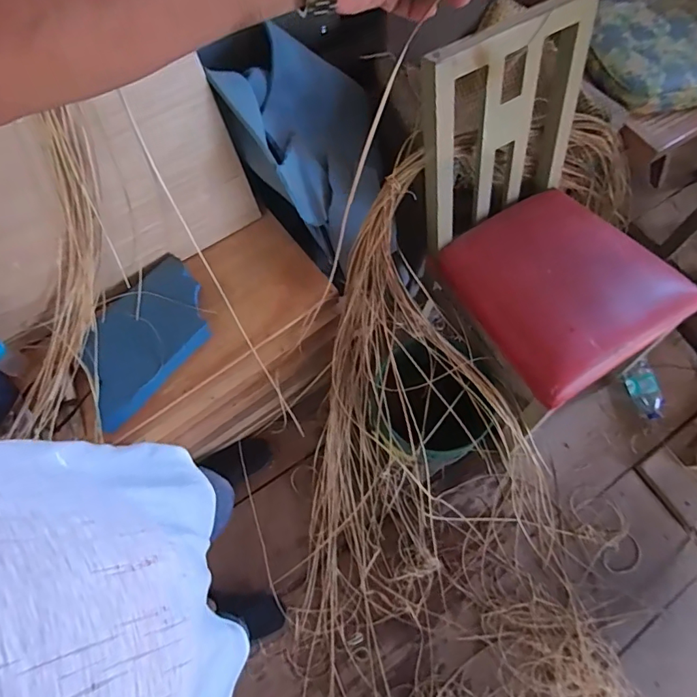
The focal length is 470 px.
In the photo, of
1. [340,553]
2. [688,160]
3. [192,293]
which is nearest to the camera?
[192,293]

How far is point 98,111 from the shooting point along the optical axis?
3.011ft

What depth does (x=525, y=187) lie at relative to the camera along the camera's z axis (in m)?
1.248

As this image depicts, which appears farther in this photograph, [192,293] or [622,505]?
[622,505]

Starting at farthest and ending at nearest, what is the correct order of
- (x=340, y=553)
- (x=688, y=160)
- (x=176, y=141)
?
(x=688, y=160)
(x=340, y=553)
(x=176, y=141)

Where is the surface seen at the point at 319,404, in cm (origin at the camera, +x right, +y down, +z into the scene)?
(-8.5, 16.3, 137.6)

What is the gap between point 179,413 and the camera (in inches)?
42.96

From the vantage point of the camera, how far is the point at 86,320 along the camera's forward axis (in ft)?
3.475

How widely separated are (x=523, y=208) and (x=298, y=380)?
726mm

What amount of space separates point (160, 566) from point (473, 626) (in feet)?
3.624

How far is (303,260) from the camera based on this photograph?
3.896 ft

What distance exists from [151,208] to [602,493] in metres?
1.395

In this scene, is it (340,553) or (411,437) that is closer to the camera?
(411,437)

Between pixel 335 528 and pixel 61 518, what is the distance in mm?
1028

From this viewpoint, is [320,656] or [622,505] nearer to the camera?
[320,656]

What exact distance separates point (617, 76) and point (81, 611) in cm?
157.9

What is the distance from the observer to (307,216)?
3.546 ft

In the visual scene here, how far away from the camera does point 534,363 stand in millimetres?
1003

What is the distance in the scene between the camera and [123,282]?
1118 millimetres

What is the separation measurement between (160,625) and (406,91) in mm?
1322

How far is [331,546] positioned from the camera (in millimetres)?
1231

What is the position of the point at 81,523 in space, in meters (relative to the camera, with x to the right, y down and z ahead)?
(-0.173, 0.113, 0.305)

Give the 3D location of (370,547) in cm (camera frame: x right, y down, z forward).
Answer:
(5.8, 52.8, 125.1)
